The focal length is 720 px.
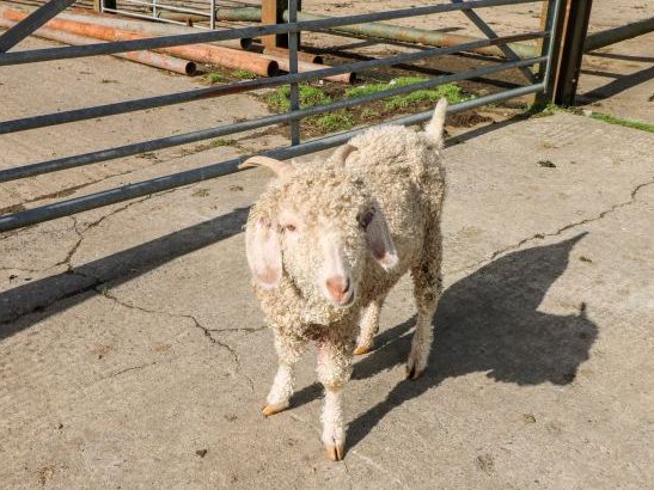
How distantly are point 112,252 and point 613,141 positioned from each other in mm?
4578

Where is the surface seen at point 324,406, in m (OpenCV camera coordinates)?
(-0.01, 0.66, 2.92)

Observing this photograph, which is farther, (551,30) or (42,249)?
(551,30)

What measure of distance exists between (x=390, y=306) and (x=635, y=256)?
1.65 meters

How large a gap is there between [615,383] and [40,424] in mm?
2511

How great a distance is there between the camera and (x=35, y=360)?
3298 millimetres

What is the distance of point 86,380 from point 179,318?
2.08ft

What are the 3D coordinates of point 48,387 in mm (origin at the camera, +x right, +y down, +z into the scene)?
(-1230, 631, 3119)

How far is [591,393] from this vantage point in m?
3.23

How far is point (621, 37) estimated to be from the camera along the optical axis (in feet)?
26.7

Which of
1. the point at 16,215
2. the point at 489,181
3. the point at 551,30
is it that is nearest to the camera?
the point at 16,215

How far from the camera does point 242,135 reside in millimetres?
6614

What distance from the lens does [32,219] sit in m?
3.93

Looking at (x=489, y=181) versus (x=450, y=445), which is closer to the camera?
(x=450, y=445)

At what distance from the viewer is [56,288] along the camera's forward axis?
390 cm

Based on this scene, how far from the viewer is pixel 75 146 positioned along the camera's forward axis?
623 cm

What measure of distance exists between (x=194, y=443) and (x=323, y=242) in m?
1.06

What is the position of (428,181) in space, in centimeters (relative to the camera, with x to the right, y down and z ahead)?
(44, -28, 317)

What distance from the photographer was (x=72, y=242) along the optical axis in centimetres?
445

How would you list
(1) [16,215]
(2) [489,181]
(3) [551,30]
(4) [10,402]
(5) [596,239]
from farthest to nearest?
(3) [551,30] > (2) [489,181] > (5) [596,239] > (1) [16,215] > (4) [10,402]

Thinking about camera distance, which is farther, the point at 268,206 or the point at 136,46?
the point at 136,46

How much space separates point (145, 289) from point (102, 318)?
35cm

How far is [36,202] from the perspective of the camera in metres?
5.09
